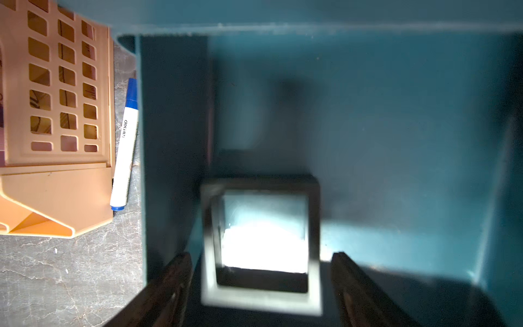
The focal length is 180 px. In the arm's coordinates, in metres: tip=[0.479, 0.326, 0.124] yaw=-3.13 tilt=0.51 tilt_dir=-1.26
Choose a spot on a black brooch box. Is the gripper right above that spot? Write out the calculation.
Black brooch box: at (260, 243)
Going straight down, the gripper lands at: (266, 240)
Offset right in the image ≈ -0.004 m
Offset up in the image ≈ -0.002 m
Image right, in the arm's axes = (cos(yaw), sin(yaw)) = (cos(-3.13), sin(-3.13)) = (-1.000, -0.012)
Image up, in the arm's axes = (-sin(yaw), cos(yaw)) = (0.012, -1.000)
Move = offset right × image right + offset up × image up = -0.004 × (-1.000, -0.012) + (-0.002) × (0.012, -1.000) = (0.004, 0.002) m
Target = tip + move = (0.479, 0.326) + (0.004, 0.002) = (0.483, 0.328) m
Distance to move = √(0.004² + 0.002²) = 0.004 m
Lined up (within 0.02 m)? 0.004 < 0.02, so yes
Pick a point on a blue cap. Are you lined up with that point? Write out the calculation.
Blue cap: at (132, 94)
Going straight down, the gripper lands at: (266, 240)
Offset right in the image ≈ -0.162 m
Offset up in the image ≈ 0.123 m
Image right, in the arm's axes = (cos(yaw), sin(yaw)) = (cos(-3.13), sin(-3.13)) = (-1.000, -0.012)
Image up, in the arm's axes = (-sin(yaw), cos(yaw)) = (0.012, -1.000)
Move = offset right × image right + offset up × image up = -0.162 × (-1.000, -0.012) + 0.123 × (0.012, -1.000) = (0.163, -0.121) m
Target = tip + move = (0.479, 0.326) + (0.163, -0.121) = (0.642, 0.205) m
Distance to move = √(0.163² + (-0.121)²) = 0.203 m
Lined up (within 0.02 m)? 0.203 ≥ 0.02, so no
